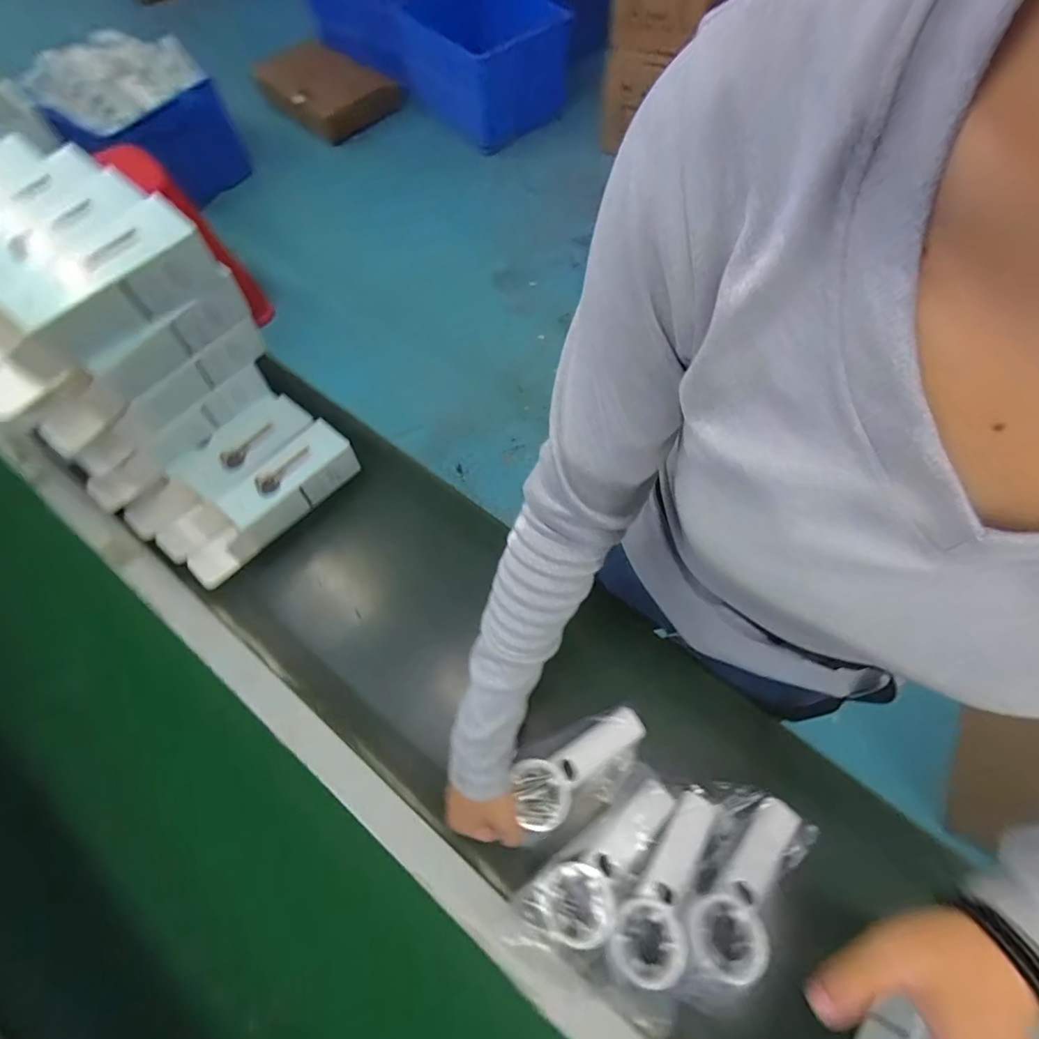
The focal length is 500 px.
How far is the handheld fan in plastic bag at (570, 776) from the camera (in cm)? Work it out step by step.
Edges: (515, 805), (645, 729)
Real span ≈ 14.9 cm
Span in pixels = √((645 − 515)² + (805 − 729)²) = 151 px
Distance = focal length × real span / span in pixels = 500 × 14.9 / 151 = 49.3 cm
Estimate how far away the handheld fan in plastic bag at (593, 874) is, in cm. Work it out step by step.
Edges: (530, 933), (674, 797)
Real span ≈ 18.3 cm
Span in pixels = √((674 − 530)² + (933 − 797)²) = 198 px
Distance = focal length × real span / span in pixels = 500 × 18.3 / 198 = 46.2 cm
